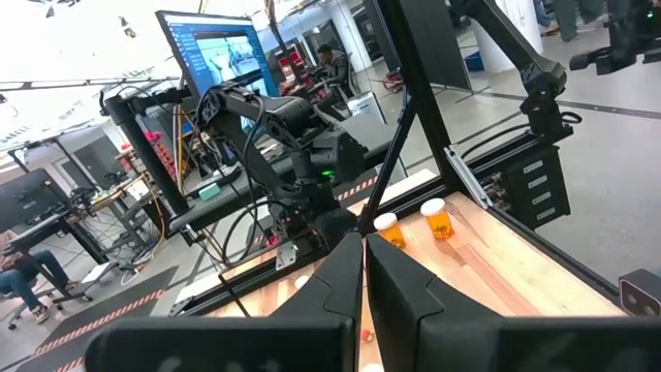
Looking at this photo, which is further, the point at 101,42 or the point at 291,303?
the point at 101,42

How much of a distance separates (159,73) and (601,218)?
4.919 metres

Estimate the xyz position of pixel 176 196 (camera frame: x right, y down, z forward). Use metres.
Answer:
(-0.487, 0.024, 1.033)

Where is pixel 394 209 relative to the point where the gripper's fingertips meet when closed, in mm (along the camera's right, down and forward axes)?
(130, 27, 665)

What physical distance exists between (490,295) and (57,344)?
13.218ft

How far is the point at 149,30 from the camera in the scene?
423.1 centimetres

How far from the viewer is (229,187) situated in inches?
42.88

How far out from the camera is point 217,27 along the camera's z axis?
106.4 cm

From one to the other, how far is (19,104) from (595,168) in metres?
5.811

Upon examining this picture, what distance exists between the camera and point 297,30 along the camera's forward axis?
4.890 meters

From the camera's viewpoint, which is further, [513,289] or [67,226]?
[67,226]

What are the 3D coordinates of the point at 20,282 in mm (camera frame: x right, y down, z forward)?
(-3320, 990, 3510)

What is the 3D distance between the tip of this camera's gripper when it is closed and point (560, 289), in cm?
43.8

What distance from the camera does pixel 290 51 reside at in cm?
484.8

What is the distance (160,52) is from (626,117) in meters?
4.884

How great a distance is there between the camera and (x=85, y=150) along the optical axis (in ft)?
14.792

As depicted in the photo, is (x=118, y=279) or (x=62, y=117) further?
(x=62, y=117)

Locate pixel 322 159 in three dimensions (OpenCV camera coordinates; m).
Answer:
(-0.016, -0.046, 0.519)

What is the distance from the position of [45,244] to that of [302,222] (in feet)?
15.010

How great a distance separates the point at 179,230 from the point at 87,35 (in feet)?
14.236

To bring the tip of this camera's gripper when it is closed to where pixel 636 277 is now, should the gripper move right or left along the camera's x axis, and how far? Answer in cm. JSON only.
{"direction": "right", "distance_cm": 30.2}

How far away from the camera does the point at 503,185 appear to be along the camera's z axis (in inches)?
29.45

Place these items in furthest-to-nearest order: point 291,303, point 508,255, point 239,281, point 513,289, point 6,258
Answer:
point 6,258 → point 239,281 → point 508,255 → point 513,289 → point 291,303

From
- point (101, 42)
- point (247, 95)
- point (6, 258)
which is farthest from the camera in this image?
point (101, 42)

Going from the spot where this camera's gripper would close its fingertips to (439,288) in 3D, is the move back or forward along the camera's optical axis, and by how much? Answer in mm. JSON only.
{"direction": "back", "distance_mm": 41}

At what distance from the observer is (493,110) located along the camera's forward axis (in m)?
3.269

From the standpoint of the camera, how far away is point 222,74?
101.9 centimetres
